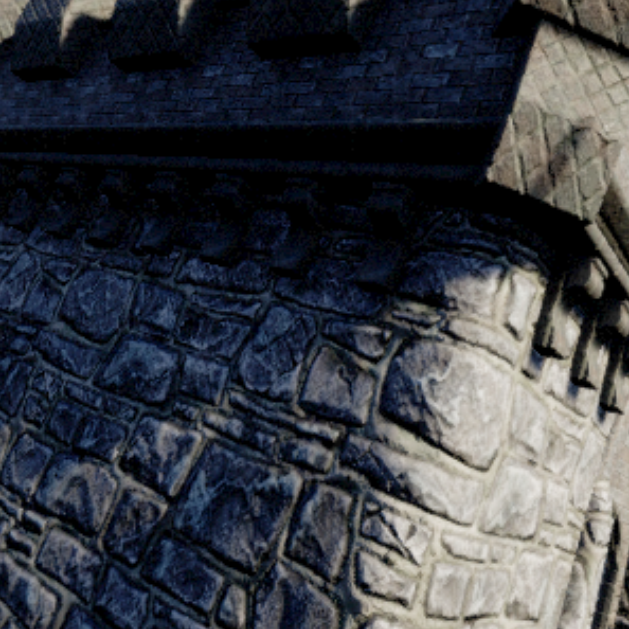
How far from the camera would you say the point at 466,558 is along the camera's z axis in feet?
16.8

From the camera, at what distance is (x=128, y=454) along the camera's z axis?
22.1 ft

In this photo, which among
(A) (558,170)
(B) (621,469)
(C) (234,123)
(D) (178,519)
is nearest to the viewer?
(A) (558,170)

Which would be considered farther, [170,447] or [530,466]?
[170,447]

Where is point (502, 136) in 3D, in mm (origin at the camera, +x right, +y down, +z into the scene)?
(1366, -1287, 4630)

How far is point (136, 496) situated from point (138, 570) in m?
0.62

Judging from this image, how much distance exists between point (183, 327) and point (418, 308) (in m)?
2.64

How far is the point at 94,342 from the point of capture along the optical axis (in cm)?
772

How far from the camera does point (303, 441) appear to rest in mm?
5549

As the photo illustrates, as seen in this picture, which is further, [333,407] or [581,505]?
[581,505]

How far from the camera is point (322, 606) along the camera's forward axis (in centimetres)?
496

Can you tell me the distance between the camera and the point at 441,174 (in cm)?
508

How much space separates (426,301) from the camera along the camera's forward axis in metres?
5.28

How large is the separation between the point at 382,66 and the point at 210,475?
12.5 feet

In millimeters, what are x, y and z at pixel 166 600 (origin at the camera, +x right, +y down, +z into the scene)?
(-1117, 2210, 5843)

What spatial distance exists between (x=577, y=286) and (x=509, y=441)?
4.48 feet

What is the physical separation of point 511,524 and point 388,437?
147cm

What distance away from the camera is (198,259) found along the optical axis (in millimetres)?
7178

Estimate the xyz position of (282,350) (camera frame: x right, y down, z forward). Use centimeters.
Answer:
(-24, 28, 602)

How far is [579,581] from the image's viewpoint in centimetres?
688

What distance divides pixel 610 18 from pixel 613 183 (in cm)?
124

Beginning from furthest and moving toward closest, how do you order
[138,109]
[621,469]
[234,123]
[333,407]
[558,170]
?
1. [621,469]
2. [138,109]
3. [234,123]
4. [333,407]
5. [558,170]

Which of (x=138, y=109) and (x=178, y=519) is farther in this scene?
(x=138, y=109)
